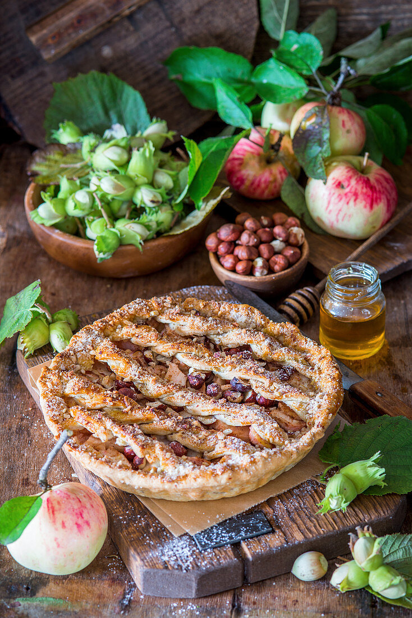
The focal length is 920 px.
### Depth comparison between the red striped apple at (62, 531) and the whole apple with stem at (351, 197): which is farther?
whole apple with stem

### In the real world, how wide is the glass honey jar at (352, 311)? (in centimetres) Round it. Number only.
6

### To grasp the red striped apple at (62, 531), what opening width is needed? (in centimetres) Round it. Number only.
7

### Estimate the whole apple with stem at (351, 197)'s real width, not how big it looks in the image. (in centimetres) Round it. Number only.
9

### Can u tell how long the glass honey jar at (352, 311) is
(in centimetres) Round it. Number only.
9

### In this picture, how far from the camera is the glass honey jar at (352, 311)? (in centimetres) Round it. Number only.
81

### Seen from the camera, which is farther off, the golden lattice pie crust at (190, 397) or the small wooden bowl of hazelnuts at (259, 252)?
small wooden bowl of hazelnuts

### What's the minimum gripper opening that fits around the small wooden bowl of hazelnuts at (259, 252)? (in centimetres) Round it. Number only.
10

